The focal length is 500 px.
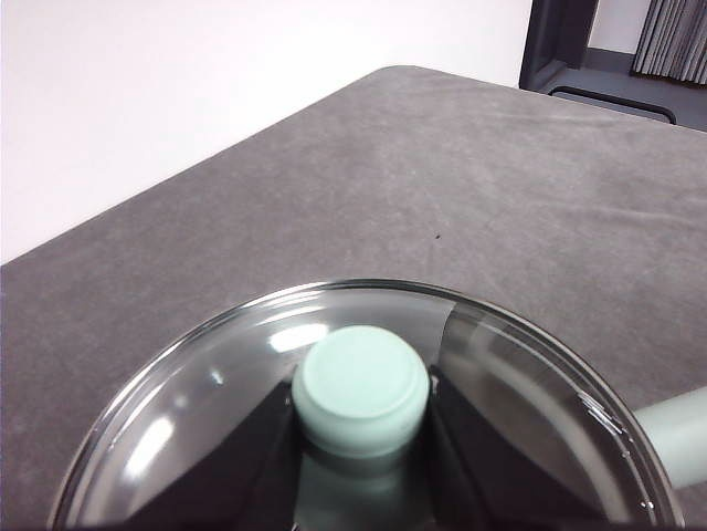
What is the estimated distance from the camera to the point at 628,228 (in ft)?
1.528

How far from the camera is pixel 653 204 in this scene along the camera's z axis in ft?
1.626

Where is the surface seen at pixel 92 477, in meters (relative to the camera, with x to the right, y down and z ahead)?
(-0.076, 0.059, 0.141)

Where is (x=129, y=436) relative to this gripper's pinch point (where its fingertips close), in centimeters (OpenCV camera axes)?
(-7.1, 2.2, 2.9)

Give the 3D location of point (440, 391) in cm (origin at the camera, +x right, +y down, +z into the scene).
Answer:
(1.6, 2.6, 10.5)

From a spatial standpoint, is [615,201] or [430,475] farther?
[615,201]

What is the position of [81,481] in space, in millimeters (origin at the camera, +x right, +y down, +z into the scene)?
(-77, 60, 139)

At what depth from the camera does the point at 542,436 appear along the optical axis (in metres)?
0.163

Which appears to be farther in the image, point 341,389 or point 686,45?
point 686,45

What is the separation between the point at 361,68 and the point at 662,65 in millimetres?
2663

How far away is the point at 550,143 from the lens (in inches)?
23.34

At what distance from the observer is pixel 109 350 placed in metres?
0.360

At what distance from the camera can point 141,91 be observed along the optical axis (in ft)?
1.584

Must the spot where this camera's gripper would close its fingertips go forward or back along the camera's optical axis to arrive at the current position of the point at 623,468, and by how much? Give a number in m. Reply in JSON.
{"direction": "forward", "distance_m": 0.022}

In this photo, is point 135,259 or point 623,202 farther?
point 623,202

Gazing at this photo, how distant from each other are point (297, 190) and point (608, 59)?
3037 millimetres

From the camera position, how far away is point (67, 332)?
373 millimetres

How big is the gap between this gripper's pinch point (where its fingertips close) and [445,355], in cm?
6.6

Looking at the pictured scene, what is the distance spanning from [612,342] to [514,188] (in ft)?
0.685

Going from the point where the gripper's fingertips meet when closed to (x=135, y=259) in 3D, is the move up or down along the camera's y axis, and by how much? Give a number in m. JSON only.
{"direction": "up", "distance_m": 0.035}

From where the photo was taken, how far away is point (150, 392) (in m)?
0.161

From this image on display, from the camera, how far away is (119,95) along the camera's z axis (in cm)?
46.6

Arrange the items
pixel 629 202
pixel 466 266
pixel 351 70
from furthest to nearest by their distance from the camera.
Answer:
pixel 351 70
pixel 629 202
pixel 466 266

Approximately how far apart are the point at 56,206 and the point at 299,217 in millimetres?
218

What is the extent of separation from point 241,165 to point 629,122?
1.580ft

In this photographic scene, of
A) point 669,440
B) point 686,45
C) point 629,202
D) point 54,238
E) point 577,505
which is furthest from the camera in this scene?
point 686,45

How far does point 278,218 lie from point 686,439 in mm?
375
